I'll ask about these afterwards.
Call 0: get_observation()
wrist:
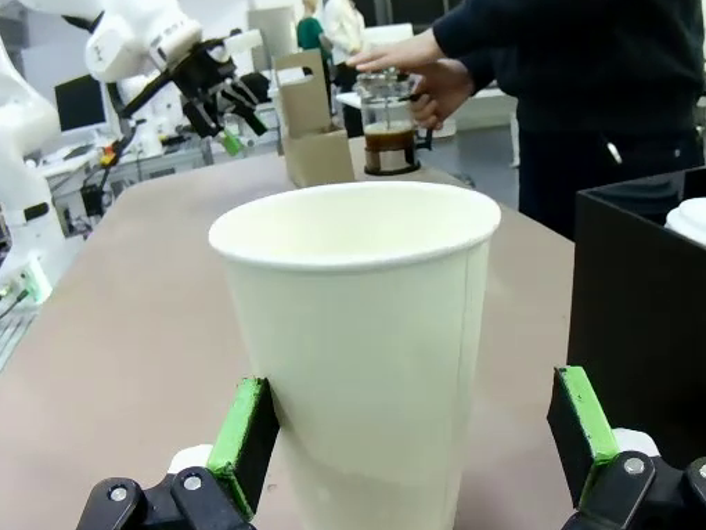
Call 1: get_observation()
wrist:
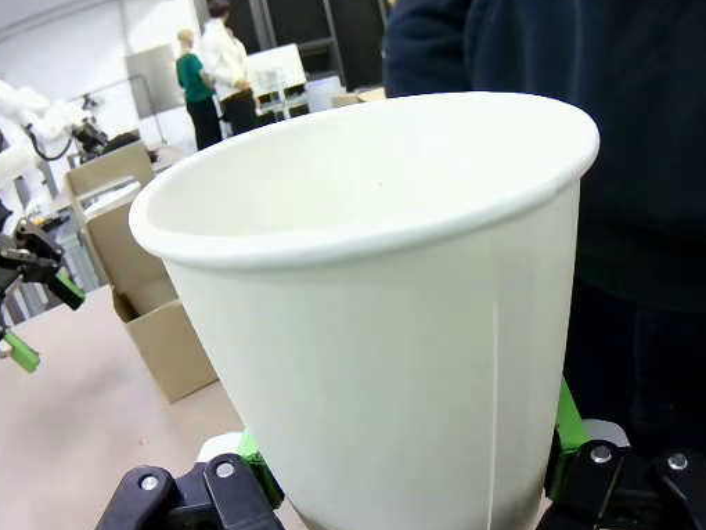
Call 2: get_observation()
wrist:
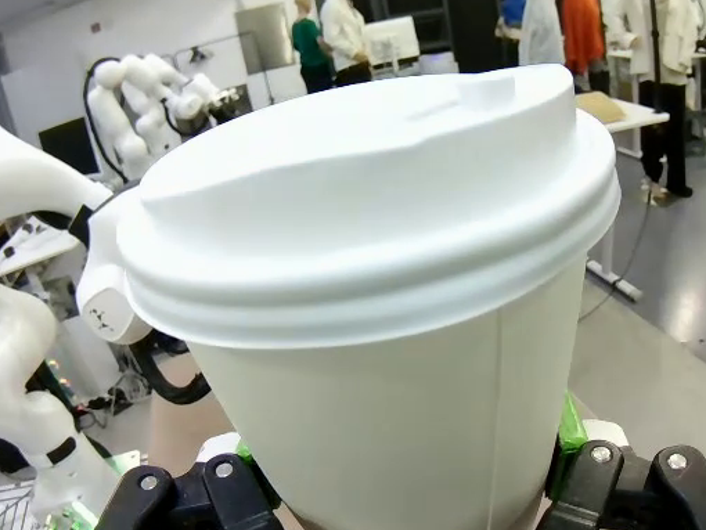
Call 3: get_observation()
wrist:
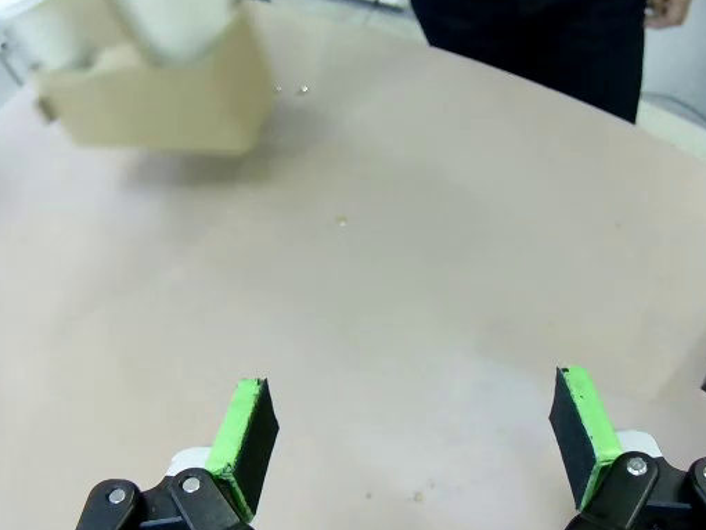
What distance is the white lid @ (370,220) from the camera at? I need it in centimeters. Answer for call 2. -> about 5.9 cm
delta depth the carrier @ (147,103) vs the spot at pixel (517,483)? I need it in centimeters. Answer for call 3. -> about 9.8 cm
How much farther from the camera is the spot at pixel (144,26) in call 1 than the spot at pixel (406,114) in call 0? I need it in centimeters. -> 436.8 cm
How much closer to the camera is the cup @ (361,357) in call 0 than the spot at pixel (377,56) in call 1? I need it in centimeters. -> 611.2 cm
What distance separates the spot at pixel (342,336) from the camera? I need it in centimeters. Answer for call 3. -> about 30.9 cm
